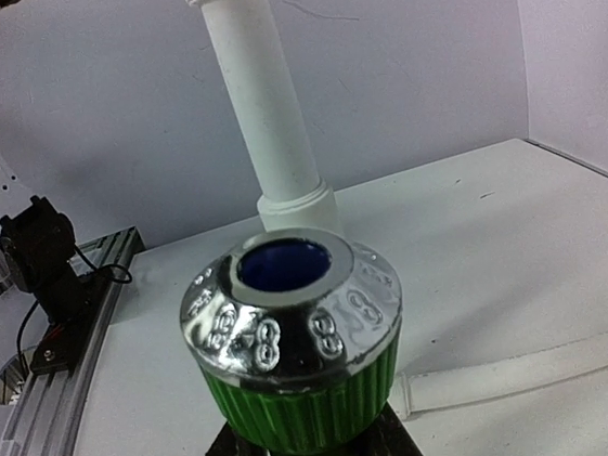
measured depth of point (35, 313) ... 0.46 m
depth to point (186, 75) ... 0.49 m
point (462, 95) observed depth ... 0.57 m
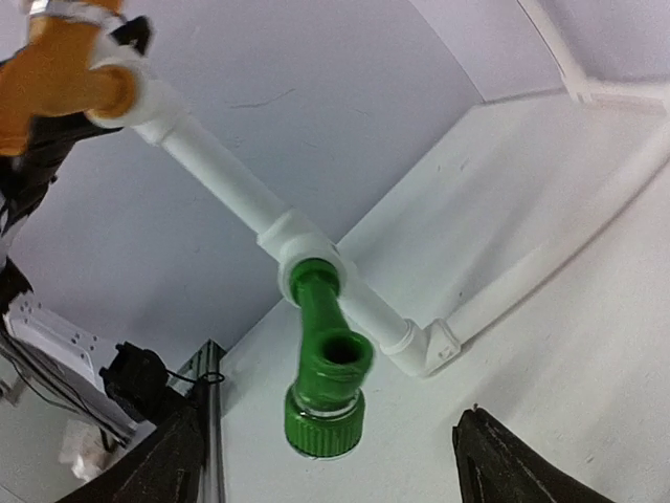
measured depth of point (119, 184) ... 0.55 m
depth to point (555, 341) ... 0.21 m
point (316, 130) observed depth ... 0.61 m
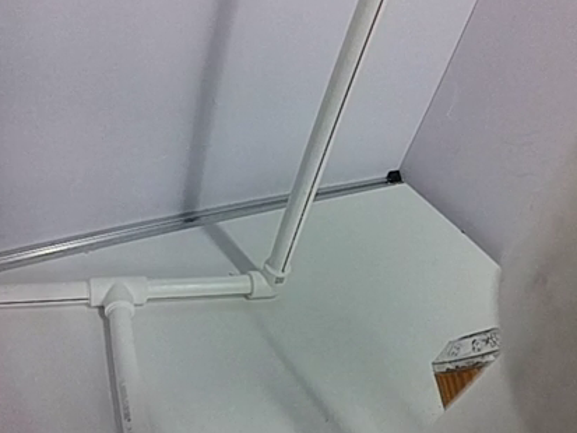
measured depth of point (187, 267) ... 0.61 m
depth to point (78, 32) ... 0.45 m
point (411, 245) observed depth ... 0.78 m
